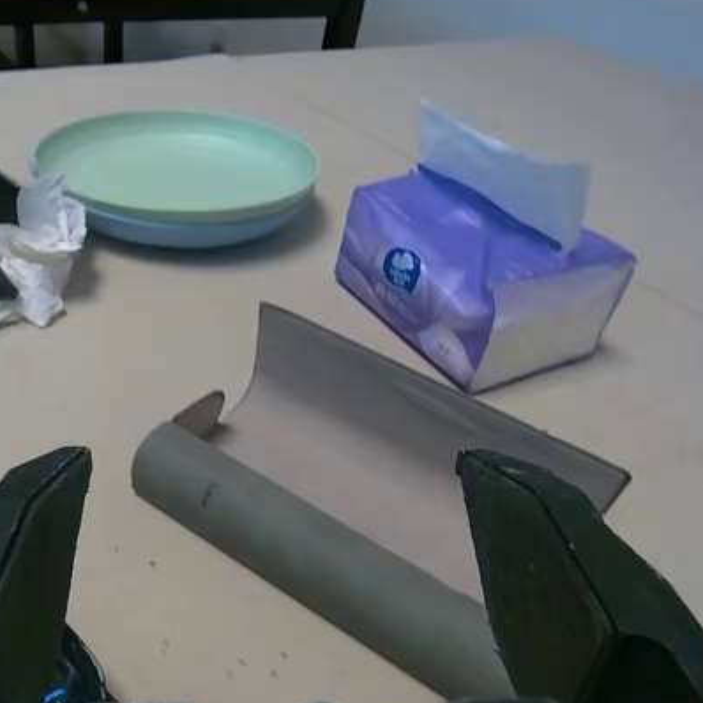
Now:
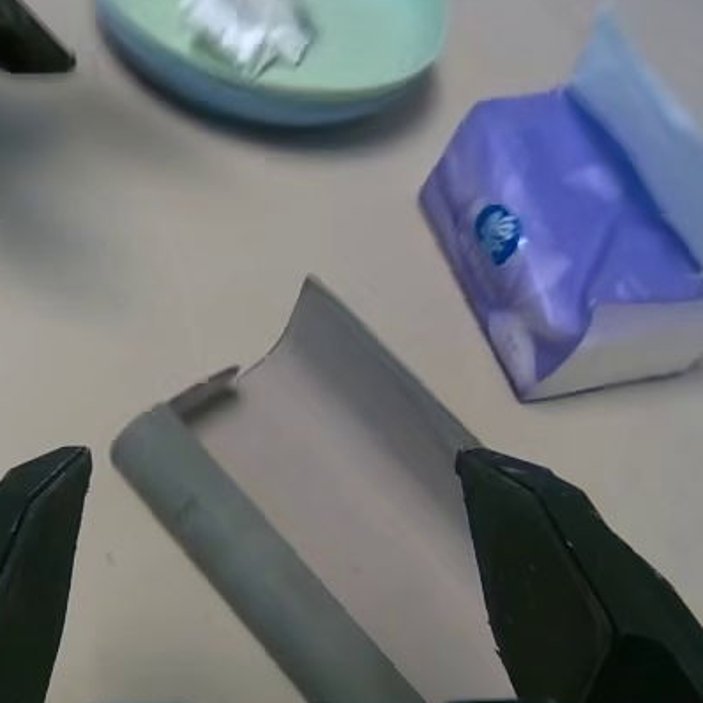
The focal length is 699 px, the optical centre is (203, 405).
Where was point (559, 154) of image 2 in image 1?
[427, 205]
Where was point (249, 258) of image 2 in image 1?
[209, 335]
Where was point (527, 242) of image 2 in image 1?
[426, 266]
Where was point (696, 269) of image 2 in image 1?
[558, 248]
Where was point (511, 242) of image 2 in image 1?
[414, 271]
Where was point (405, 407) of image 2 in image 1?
[369, 381]
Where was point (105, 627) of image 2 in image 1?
[160, 616]
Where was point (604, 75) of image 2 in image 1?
[439, 145]
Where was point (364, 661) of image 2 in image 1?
[402, 573]
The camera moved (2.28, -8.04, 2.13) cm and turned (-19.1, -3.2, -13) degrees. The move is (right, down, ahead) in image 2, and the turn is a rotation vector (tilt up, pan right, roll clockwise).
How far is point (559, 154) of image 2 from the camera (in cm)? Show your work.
In image 1: (427, 205)
Lens distortion: small
Without the rotation = (427, 205) rotated by (19.1, 3.2, 13) degrees = (587, -15)
Parallax in y = -15 − 154 = -169 px
Pixels from centre = -15 − 405 = -420 px
Depth = (focal length × move down − pixels from centre × move ahead) / parallax = (699 × (-8.04) − (-420) × 2.13) / (-169) = (-5619.96 − (-894.6)) / (-169) = -4725.36 / (-169) = 28.0 cm
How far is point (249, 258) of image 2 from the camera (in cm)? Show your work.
In image 1: (209, 335)
Lens distortion: small
Without the rotation = (209, 335) rotated by (19.1, 3.2, 13) degrees = (296, 92)
Parallax in y = 92 − 258 = -166 px
Pixels from centre = 92 − 405 = -313 px
Depth = (focal length × move down − pixels from centre × move ahead) / parallax = (699 × (-8.04) − (-313) × 2.13) / (-166) = (-5619.96 − (-666.69)) / (-166) = -4953.27 / (-166) = 29.8 cm
